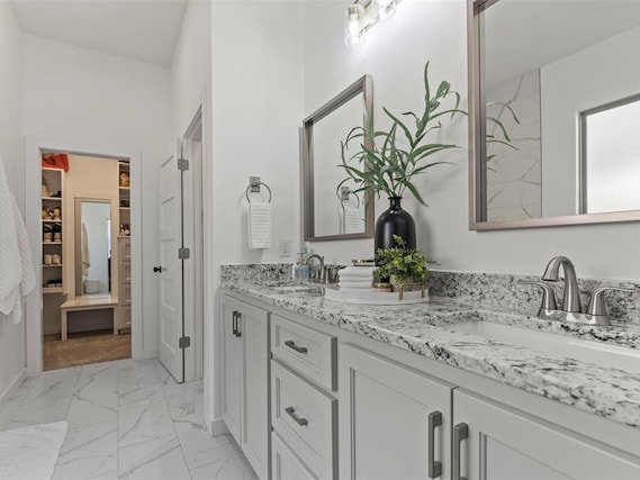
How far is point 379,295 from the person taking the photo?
1246 mm

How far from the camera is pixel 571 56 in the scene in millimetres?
1057

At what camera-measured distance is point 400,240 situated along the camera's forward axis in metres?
1.36

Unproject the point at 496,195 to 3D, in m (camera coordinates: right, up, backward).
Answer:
(0.58, 0.15, -1.23)

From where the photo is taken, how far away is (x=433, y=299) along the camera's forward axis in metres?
1.35

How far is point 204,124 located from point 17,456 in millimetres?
1977

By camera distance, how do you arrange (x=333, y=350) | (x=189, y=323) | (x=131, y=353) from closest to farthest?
(x=333, y=350) < (x=189, y=323) < (x=131, y=353)

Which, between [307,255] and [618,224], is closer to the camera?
[618,224]

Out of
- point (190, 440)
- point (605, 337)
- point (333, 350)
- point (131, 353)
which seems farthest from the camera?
point (131, 353)

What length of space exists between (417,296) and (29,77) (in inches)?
145

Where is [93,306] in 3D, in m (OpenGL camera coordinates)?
(-2.74, -0.80, -4.45)

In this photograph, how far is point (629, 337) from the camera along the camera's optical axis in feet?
2.57

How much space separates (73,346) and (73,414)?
1.99 meters

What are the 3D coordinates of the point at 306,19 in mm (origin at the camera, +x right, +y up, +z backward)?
(-86, 1399, -2354)

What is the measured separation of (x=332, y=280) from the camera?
1950 millimetres

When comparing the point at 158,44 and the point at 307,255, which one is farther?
the point at 158,44

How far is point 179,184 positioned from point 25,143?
142 cm

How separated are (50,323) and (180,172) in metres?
3.14

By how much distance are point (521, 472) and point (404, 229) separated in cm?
91

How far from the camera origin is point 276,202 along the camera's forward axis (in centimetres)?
229

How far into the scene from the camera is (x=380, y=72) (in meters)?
1.74

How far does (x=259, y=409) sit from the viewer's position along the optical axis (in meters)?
1.51

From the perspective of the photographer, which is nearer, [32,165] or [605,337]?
[605,337]
